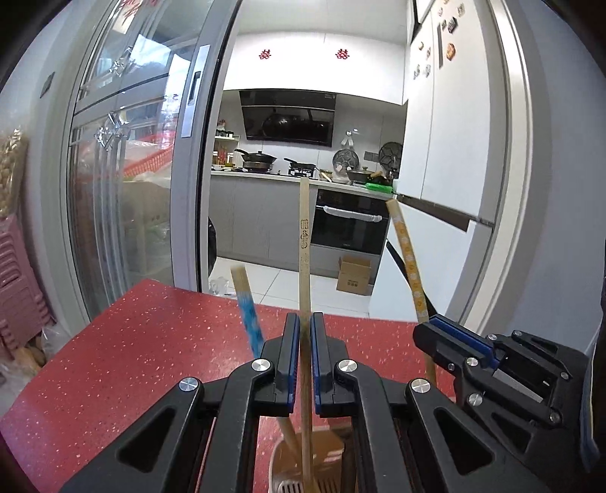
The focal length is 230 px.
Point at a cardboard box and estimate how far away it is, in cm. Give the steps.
Pixel: (354, 278)
Endpoints: (338, 273), (370, 277)
Span in the image = √((370 - 338)² + (277 - 273)²) = 32 px
True span ≈ 24.7 cm
Depth = focal length × true span / span in the image = 230 × 24.7 / 32 = 177.5 cm
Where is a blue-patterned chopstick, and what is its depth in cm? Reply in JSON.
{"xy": [248, 314], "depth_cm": 11.1}
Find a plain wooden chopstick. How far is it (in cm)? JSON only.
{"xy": [304, 261], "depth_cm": 13.9}
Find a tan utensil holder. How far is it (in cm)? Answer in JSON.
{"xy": [333, 443], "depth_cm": 11.7}
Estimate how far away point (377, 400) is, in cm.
6.1
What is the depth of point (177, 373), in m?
0.27
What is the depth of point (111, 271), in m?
0.55
